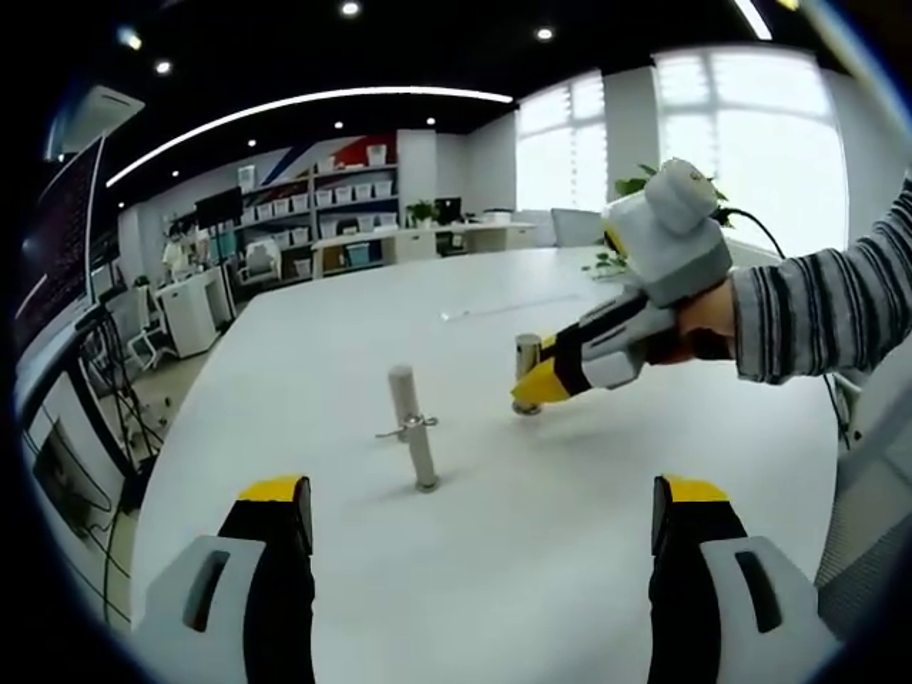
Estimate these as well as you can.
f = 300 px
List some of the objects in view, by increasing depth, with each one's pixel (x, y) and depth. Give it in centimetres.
1. white office chair: [572, 227]; 137.9 cm
2. green potted plant: [422, 213]; 311.6 cm
3. white office chair: [262, 262]; 353.8 cm
4. black monitor: [449, 210]; 354.1 cm
5. white storage bin: [299, 203]; 394.1 cm
6. white storage bin: [299, 235]; 415.2 cm
7. white storage bin: [344, 194]; 417.0 cm
8. white storage bin: [376, 154]; 419.5 cm
9. white storage bin: [382, 188]; 444.6 cm
10. white storage bin: [384, 220]; 462.8 cm

